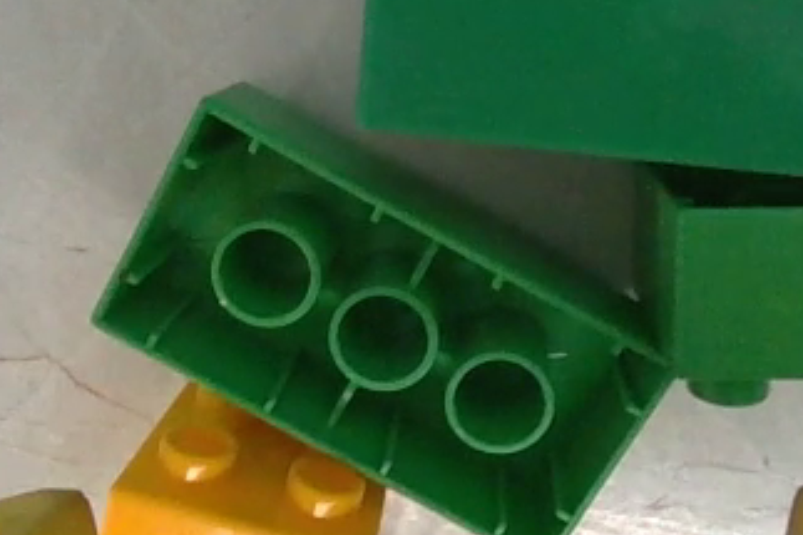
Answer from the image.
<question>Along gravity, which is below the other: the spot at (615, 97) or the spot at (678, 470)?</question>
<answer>The spot at (678, 470)</answer>
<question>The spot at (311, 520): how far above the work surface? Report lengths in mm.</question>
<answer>28 mm</answer>
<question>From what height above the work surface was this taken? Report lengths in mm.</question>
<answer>131 mm</answer>
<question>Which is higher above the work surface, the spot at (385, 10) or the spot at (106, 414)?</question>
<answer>The spot at (385, 10)</answer>
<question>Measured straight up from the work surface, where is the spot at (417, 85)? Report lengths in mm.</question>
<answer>30 mm</answer>
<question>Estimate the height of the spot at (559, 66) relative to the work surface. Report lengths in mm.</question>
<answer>31 mm</answer>
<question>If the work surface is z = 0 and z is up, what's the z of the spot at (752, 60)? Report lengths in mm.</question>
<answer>31 mm</answer>
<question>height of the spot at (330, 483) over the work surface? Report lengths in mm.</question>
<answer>25 mm</answer>
